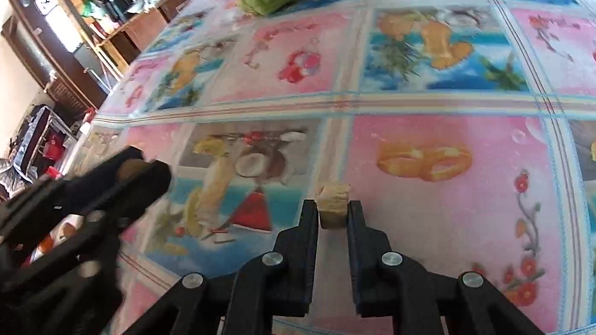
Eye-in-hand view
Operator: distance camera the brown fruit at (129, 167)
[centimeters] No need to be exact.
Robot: 11 cm
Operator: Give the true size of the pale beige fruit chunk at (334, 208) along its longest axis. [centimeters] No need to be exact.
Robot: 2 cm
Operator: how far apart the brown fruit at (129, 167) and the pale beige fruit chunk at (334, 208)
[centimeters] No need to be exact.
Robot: 11 cm
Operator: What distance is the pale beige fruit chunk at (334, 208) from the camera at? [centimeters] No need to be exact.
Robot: 11 cm
